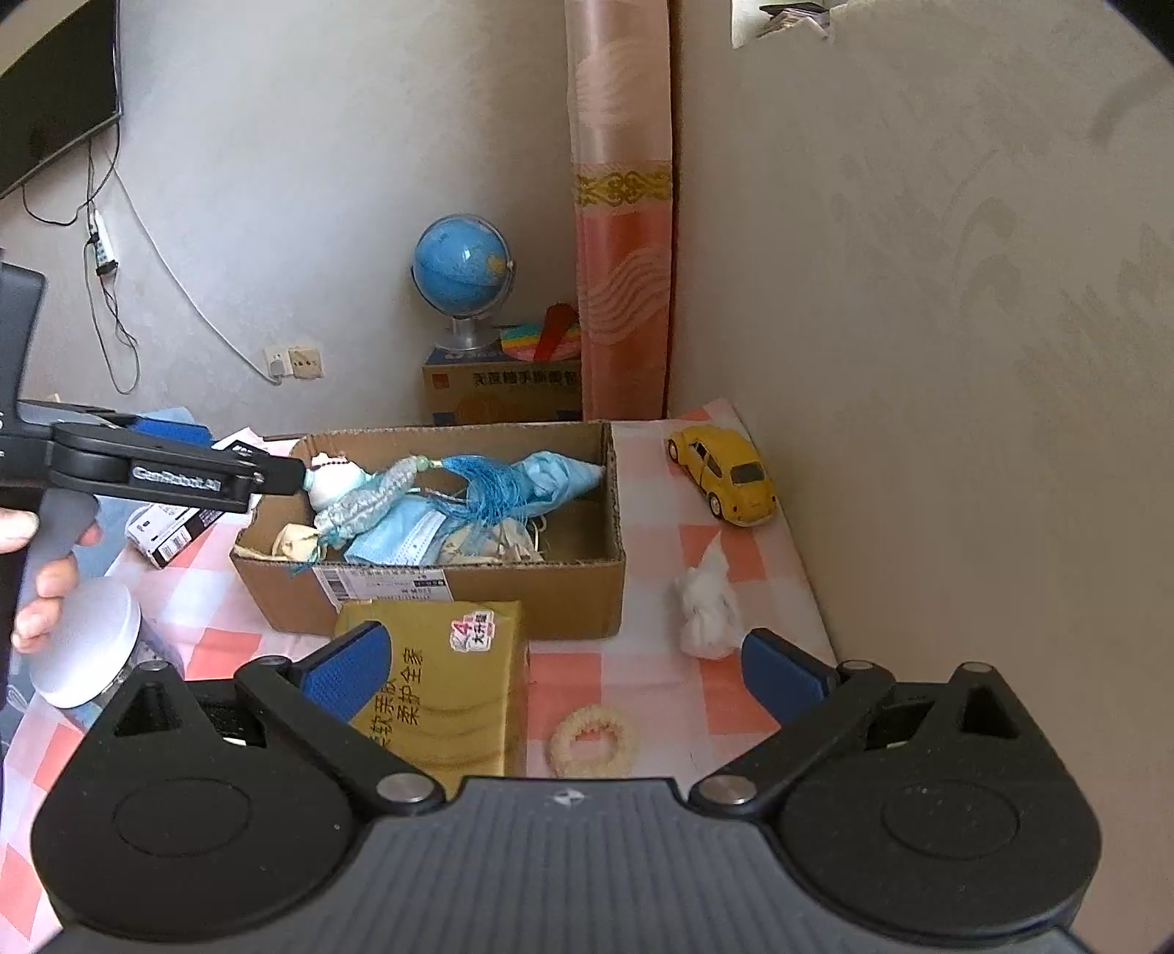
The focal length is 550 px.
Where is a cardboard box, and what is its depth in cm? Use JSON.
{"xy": [572, 594], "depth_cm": 28.0}
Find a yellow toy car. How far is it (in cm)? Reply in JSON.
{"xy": [719, 459], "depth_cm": 38.7}
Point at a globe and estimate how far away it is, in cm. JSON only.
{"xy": [462, 266], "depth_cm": 96.2}
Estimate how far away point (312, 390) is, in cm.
133.1
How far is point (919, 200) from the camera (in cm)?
18.3
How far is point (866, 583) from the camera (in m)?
0.266
